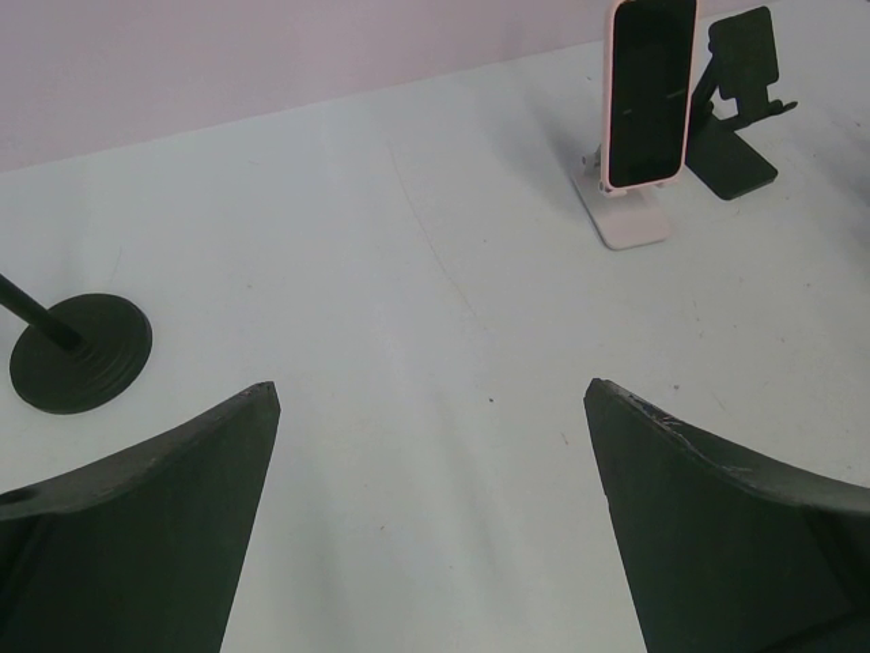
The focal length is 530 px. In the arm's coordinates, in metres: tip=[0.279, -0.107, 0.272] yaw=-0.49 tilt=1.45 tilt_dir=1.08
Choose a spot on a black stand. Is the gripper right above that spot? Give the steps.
Black stand: at (83, 350)
Going straight down, the gripper lands at: (451, 555)
Gap right in the image ≈ -0.306 m
Gap up in the image ≈ 0.159 m
Image right, in the arm's axes = (cos(yaw), sin(yaw)) = (cos(-0.49), sin(-0.49)) = (0.882, -0.471)
Image up, in the arm's axes = (-sin(yaw), cos(yaw)) = (0.471, 0.882)
Move = gap right · image right + gap up · image up = -0.306 · (0.882, -0.471) + 0.159 · (0.471, 0.882) = (-0.195, 0.284) m
Goal = tip + move = (0.279, -0.107) + (-0.195, 0.284) = (0.084, 0.177) m
Length of the move = √((-0.195)² + 0.284²) = 0.345 m
Lined up (within 0.02 m)? 0.345 ≥ 0.02, so no
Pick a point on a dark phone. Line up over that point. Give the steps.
Dark phone: at (654, 30)
Going straight down, the gripper lands at: (451, 555)
Gap right in the image ≈ 0.167 m
Gap up in the image ≈ 0.350 m
Image right, in the arm's axes = (cos(yaw), sin(yaw)) = (cos(-0.49), sin(-0.49)) = (0.882, -0.471)
Image up, in the arm's axes = (-sin(yaw), cos(yaw)) = (0.471, 0.882)
Move = gap right · image right + gap up · image up = 0.167 · (0.882, -0.471) + 0.350 · (0.471, 0.882) = (0.312, 0.230) m
Goal = tip + move = (0.279, -0.107) + (0.312, 0.230) = (0.591, 0.123) m
Length of the move = √(0.312² + 0.230²) = 0.388 m
Lined up before the move (within 0.02 m)? 0.388 ≥ 0.02, so no
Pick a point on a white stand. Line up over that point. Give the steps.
White stand: at (630, 218)
Going straight down, the gripper lands at: (451, 555)
Gap right in the image ≈ 0.178 m
Gap up in the image ≈ 0.300 m
Image right, in the arm's axes = (cos(yaw), sin(yaw)) = (cos(-0.49), sin(-0.49)) = (0.882, -0.471)
Image up, in the arm's axes = (-sin(yaw), cos(yaw)) = (0.471, 0.882)
Move = gap right · image right + gap up · image up = 0.178 · (0.882, -0.471) + 0.300 · (0.471, 0.882) = (0.298, 0.181) m
Goal = tip + move = (0.279, -0.107) + (0.298, 0.181) = (0.577, 0.074) m
Length of the move = √(0.298² + 0.181²) = 0.349 m
Lined up before the move (within 0.02 m)? 0.349 ≥ 0.02, so no
